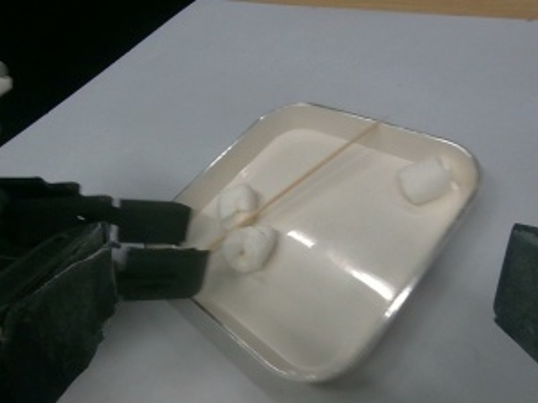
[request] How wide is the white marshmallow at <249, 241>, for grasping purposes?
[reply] That'd be about 0.029 m.
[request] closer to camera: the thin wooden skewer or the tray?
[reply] Looks like the tray.
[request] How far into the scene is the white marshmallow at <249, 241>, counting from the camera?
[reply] The white marshmallow at <249, 241> sits about 0.217 m away.
